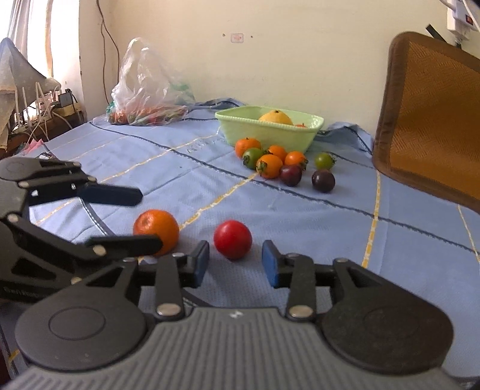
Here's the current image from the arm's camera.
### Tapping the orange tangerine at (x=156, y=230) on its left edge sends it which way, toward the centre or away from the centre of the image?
toward the centre

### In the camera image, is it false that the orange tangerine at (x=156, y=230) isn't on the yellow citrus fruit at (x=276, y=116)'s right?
no

